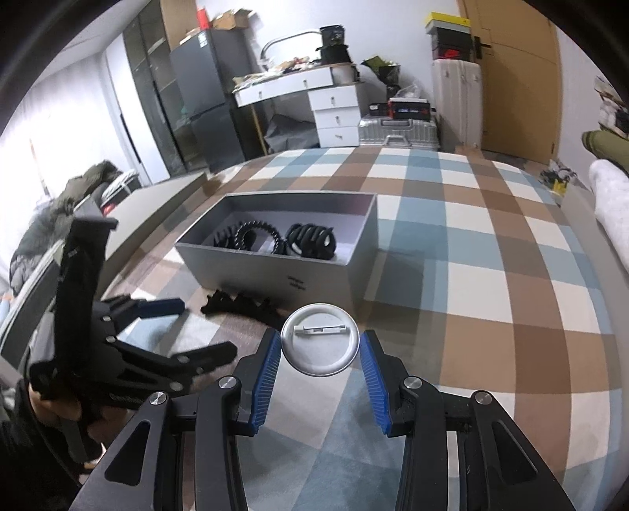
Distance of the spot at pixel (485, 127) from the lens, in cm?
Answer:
137.7
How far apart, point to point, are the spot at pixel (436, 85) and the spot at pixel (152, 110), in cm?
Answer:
275.3
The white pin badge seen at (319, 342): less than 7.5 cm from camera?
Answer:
No.
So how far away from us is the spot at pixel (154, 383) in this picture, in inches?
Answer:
4.3
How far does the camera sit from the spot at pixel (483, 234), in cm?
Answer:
23.8
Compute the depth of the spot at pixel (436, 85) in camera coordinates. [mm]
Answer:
1094
